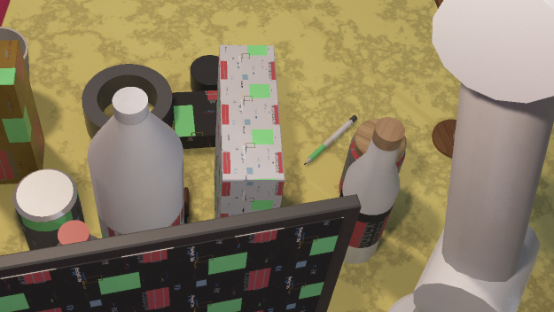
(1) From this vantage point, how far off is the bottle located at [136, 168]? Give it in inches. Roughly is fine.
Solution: 27 inches.
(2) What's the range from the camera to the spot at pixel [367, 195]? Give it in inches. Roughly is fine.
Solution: 33 inches.
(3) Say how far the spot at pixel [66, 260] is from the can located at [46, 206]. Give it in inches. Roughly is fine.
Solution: 18 inches.
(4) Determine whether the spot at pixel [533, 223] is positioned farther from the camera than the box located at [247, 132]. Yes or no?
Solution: Yes.
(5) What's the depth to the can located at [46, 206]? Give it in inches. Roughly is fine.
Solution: 32 inches.
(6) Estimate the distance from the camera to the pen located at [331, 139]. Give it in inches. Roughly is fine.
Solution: 41 inches.
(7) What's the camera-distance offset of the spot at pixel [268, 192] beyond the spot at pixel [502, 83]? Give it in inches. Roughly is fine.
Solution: 10 inches.
